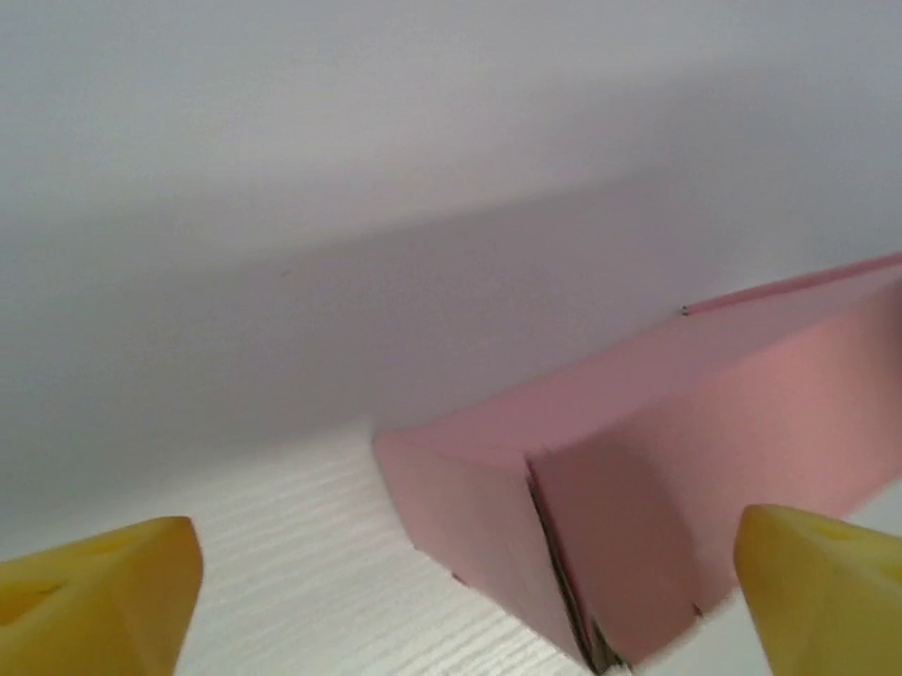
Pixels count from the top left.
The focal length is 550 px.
Relative to the gripper's fingertips, the pink box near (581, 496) is positioned 22 millimeters to the right, 2 millimeters up and 10 millimeters forward.
